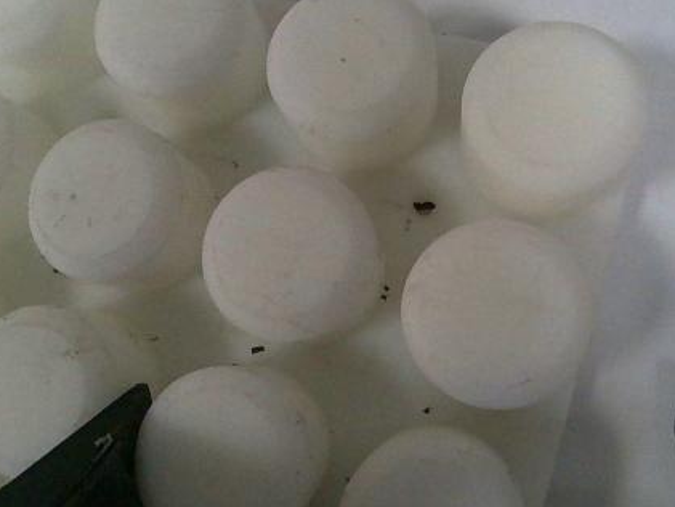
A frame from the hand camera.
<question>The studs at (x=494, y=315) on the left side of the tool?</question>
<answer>no</answer>
